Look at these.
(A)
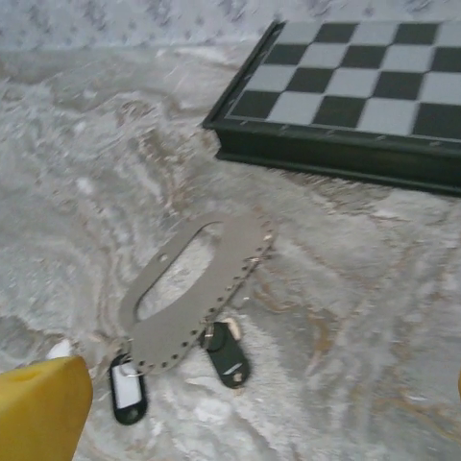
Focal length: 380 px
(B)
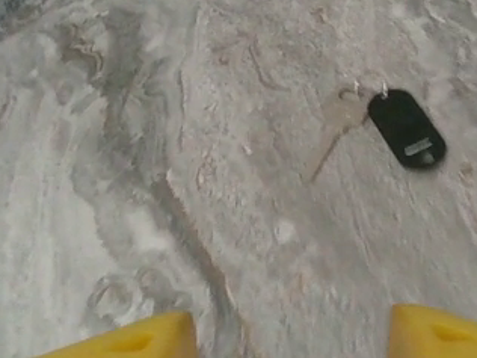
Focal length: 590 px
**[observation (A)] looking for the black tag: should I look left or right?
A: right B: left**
B

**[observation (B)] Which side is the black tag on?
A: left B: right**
B

